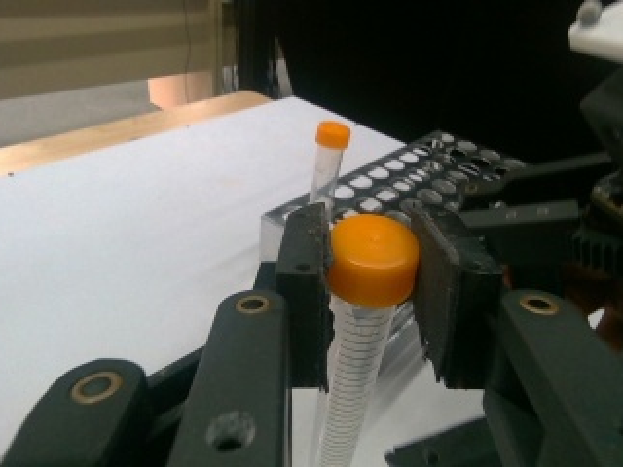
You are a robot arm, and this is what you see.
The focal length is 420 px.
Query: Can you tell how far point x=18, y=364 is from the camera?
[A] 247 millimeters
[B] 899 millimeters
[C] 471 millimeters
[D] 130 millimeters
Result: [A]
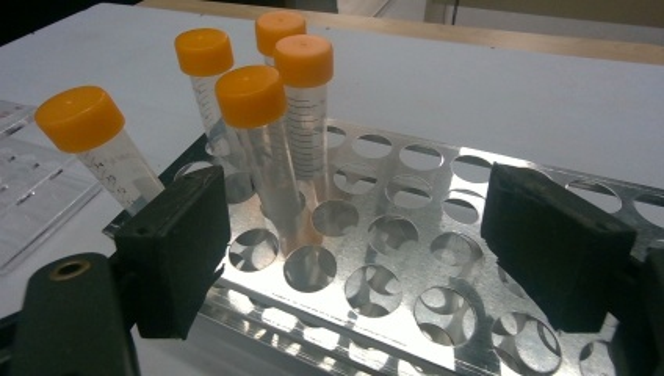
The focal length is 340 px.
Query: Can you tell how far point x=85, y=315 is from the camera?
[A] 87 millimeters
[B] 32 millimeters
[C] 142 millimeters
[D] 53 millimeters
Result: [D]
